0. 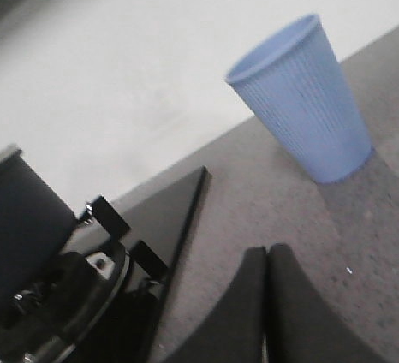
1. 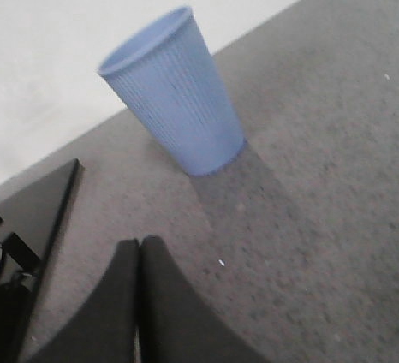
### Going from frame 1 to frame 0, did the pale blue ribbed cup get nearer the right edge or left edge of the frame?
Right edge

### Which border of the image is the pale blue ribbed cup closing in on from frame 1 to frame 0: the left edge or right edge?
Right edge

